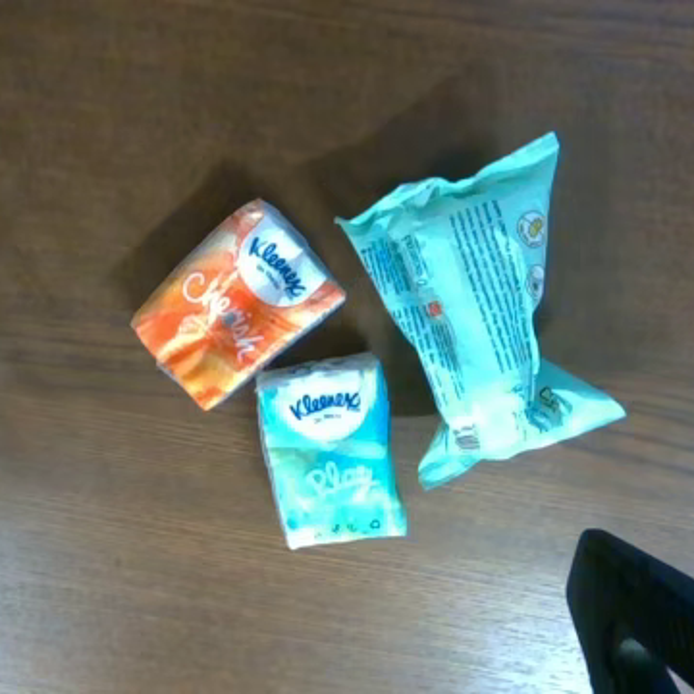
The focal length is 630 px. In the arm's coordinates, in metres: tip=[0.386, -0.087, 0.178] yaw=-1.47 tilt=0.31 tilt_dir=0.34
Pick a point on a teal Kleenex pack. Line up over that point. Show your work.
Teal Kleenex pack: at (322, 398)
Spot straight below the gripper: (294, 369)
Offset right in the picture ≈ 0.012 m
Offset up in the picture ≈ -0.010 m
Picture right, in the arm's axes = (cos(yaw), sin(yaw)) = (cos(-1.47), sin(-1.47)) = (0.101, -0.995)
Picture up, in the arm's axes = (-sin(yaw), cos(yaw)) = (0.995, 0.101)
Move = offset right · picture right + offset up · picture up = 0.012 · (0.101, -0.995) + (-0.010) · (0.995, 0.101) = (-0.009, -0.013) m
Goal = tip + move = (0.386, -0.087) + (-0.009, -0.013) = (0.377, -0.100) m
Length of the move = √((-0.009)² + (-0.013)²) = 0.016 m
Already lined up (within 0.02 m)? 0.016 < 0.02, so yes
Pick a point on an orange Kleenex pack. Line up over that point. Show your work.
Orange Kleenex pack: at (249, 292)
Spot straight below the gripper: (294, 369)
Offset right in the picture ≈ -0.018 m
Offset up in the picture ≈ 0.031 m
Picture right, in the arm's axes = (cos(yaw), sin(yaw)) = (cos(-1.47), sin(-1.47)) = (0.101, -0.995)
Picture up, in the arm's axes = (-sin(yaw), cos(yaw)) = (0.995, 0.101)
Move = offset right · picture right + offset up · picture up = -0.018 · (0.101, -0.995) + 0.031 · (0.995, 0.101) = (0.029, 0.021) m
Goal = tip + move = (0.386, -0.087) + (0.029, 0.021) = (0.415, -0.066) m
Length of the move = √(0.029² + 0.021²) = 0.036 m
Already lined up (within 0.02 m)? 0.036 ≥ 0.02, so no
